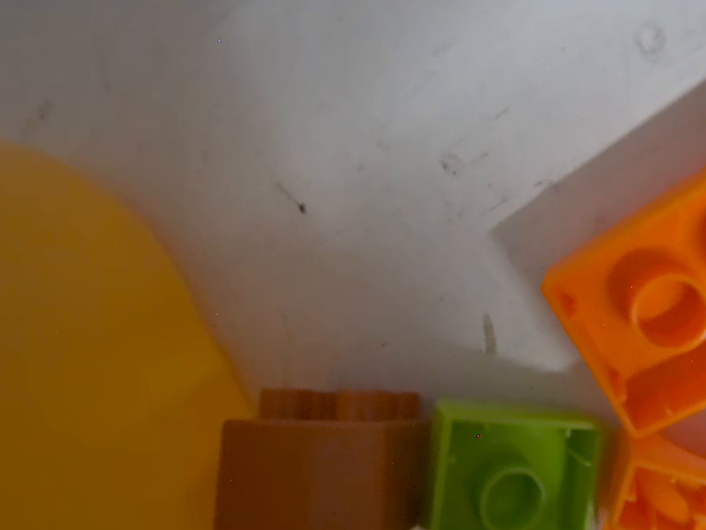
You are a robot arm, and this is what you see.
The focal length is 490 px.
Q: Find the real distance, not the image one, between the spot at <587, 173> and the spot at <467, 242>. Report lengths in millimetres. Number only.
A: 25
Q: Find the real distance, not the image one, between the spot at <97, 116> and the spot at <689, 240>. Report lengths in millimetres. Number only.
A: 120
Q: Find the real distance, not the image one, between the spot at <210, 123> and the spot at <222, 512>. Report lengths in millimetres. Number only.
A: 70
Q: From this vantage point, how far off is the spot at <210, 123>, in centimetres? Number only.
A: 11.3
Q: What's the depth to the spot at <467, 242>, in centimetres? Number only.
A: 9.4
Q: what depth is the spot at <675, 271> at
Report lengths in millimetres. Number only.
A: 68
